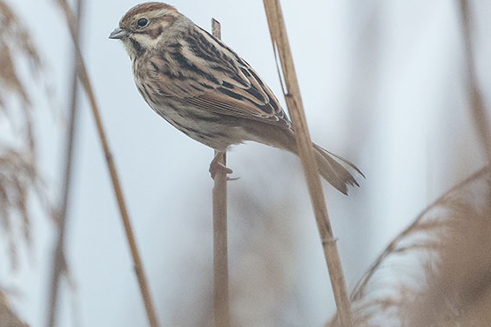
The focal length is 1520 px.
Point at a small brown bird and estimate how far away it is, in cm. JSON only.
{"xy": [210, 87], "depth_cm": 72.1}
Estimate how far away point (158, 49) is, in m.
0.771
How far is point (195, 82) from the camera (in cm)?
73.2
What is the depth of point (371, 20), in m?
0.419
